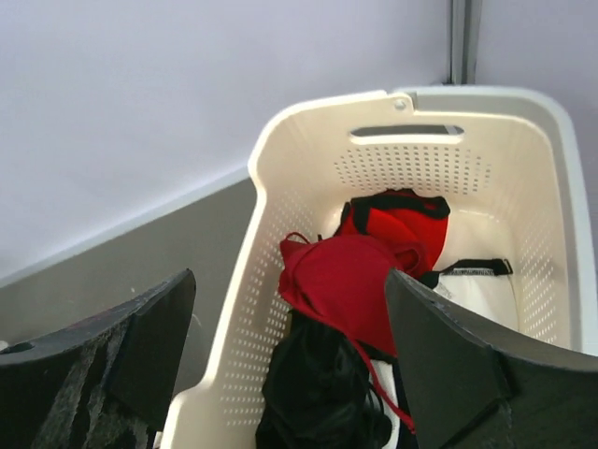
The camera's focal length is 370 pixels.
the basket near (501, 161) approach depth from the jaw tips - 19.3 cm
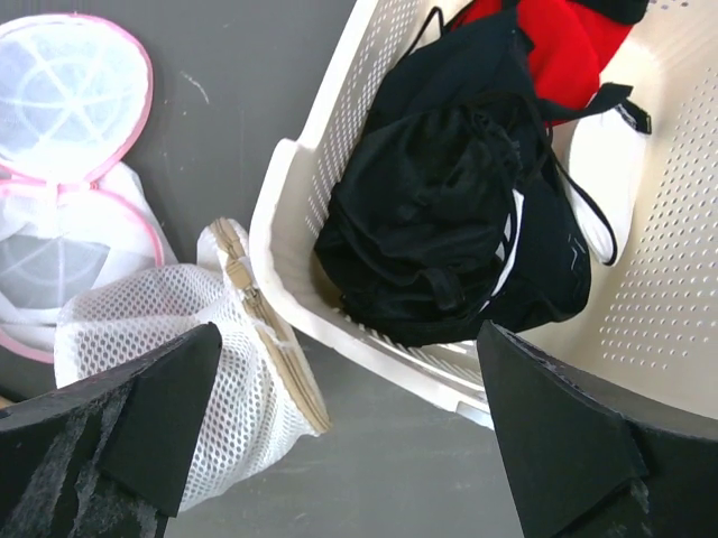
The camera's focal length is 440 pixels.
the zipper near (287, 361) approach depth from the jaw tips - 3.8 cm
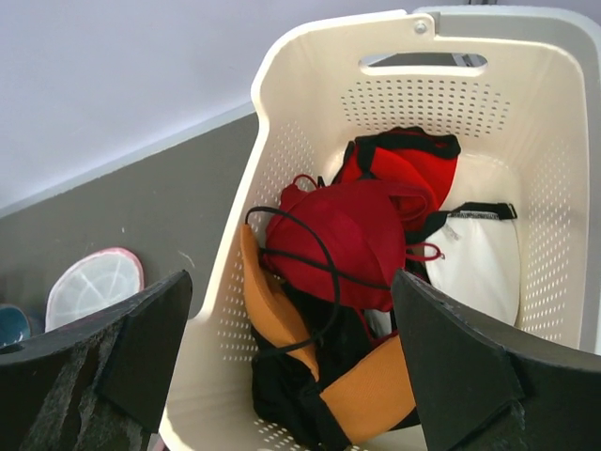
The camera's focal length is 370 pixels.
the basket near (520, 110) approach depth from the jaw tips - 22.1 cm
